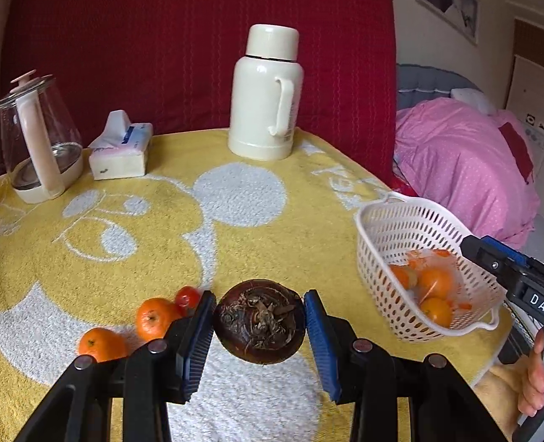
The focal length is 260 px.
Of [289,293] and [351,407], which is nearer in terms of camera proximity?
[289,293]

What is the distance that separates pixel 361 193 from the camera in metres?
0.406

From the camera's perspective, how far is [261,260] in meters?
0.270

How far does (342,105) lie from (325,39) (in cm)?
30.2

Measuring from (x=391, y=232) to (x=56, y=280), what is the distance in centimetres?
38.5

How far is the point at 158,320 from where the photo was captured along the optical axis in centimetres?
16.7

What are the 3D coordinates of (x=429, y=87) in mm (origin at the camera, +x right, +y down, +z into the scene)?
(1096, -924, 1367)

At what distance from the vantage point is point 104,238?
25.6 cm

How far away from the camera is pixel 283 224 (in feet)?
1.049

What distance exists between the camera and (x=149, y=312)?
0.169m

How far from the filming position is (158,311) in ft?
0.560

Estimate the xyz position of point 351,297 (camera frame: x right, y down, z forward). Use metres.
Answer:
(0.082, 0.077, 0.247)

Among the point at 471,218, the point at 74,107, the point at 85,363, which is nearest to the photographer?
the point at 85,363

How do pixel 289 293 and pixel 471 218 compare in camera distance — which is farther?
pixel 471 218

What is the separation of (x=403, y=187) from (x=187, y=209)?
125.7 cm

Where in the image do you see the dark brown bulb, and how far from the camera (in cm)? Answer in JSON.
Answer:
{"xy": [260, 325], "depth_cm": 10.1}

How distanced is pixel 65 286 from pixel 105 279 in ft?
0.165

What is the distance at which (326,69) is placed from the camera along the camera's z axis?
36.20 inches
